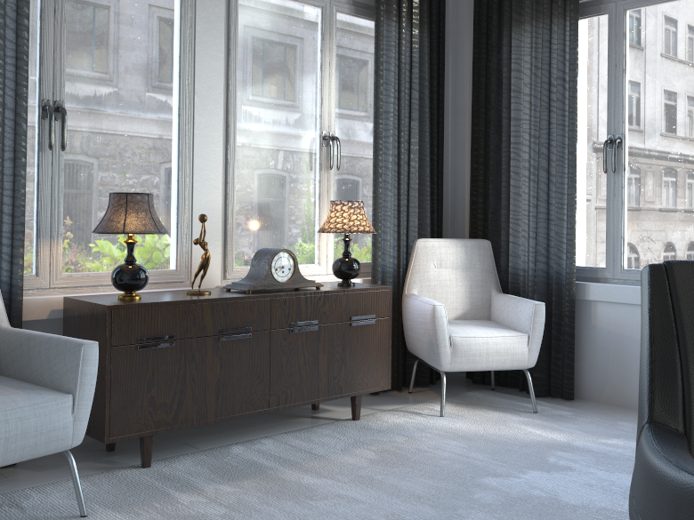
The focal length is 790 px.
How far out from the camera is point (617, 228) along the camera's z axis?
3977mm

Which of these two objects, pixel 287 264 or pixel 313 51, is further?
pixel 313 51

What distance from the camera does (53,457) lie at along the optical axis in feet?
10.1

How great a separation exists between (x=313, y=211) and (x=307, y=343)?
0.89 meters

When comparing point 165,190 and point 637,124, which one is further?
point 637,124

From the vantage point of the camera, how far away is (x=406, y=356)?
171 inches

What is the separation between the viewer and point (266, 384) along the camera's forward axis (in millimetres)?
3246

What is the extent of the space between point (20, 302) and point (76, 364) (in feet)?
2.05

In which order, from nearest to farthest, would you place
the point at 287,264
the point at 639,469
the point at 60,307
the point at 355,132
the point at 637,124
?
the point at 639,469, the point at 60,307, the point at 287,264, the point at 637,124, the point at 355,132

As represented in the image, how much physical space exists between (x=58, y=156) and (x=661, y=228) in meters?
2.78

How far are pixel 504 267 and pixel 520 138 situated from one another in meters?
0.72

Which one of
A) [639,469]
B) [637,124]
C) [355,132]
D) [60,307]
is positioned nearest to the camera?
[639,469]

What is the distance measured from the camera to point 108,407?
2.80 m

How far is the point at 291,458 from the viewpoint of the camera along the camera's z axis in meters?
3.08

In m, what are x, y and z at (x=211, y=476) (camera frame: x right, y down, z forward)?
(-0.48, 0.76, 2.85)

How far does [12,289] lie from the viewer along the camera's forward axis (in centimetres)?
290

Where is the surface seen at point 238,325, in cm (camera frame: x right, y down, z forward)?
(-42, 26, 314)

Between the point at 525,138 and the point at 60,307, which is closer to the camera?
the point at 60,307

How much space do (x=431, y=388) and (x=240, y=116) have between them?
182 centimetres

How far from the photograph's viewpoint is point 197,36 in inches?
138

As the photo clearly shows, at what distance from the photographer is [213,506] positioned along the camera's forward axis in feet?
8.39

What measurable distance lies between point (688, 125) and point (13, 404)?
312cm

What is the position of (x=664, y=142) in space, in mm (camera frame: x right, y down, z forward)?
(1555, -575, 3799)
